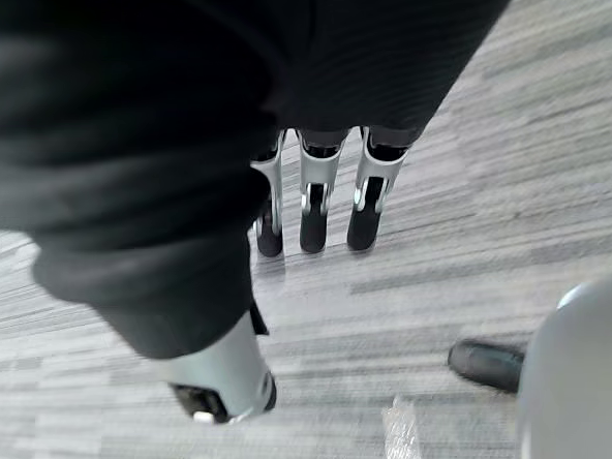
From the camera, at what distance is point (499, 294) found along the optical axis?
0.551 meters

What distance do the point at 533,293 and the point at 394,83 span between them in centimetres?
59.6

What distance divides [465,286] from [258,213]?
59.7 cm

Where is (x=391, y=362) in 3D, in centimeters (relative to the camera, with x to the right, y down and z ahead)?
(16.1, 25.3, 58.9)

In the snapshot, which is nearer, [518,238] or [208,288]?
[208,288]

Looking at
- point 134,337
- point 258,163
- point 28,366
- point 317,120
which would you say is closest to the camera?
point 134,337

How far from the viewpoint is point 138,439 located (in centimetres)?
79.2

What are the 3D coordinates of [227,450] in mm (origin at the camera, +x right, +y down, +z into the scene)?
(-175, 496, 670)

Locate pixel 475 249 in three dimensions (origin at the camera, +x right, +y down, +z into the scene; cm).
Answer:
(30.9, 3.8, 58.7)

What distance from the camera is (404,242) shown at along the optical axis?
643 mm

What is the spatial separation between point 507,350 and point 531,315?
0.072 m

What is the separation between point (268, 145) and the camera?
0.220 ft

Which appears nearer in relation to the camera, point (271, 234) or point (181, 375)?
point (181, 375)

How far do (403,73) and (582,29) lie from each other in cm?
82.9

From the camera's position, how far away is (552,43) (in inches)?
25.37

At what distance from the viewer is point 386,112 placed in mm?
90

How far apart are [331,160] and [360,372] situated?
0.574 metres

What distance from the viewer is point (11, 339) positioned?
1274 millimetres

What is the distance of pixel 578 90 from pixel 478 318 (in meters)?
0.458

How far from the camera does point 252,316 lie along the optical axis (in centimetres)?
8.1

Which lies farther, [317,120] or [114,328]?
[317,120]

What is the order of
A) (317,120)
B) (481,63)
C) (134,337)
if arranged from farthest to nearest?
(481,63), (317,120), (134,337)

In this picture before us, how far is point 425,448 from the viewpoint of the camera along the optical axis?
0.529 metres
